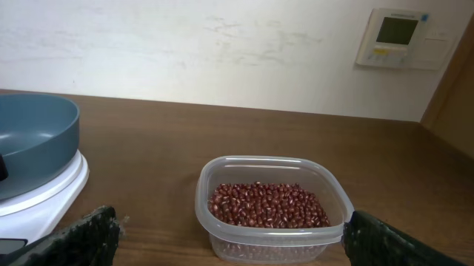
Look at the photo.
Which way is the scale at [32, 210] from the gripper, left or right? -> left
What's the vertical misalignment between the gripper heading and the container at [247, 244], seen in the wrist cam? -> down by 12.3 centimetres
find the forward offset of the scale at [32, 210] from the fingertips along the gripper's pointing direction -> ~12.9 centimetres
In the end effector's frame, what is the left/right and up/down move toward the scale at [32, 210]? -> left by 22.4 centimetres and down by 11.6 centimetres
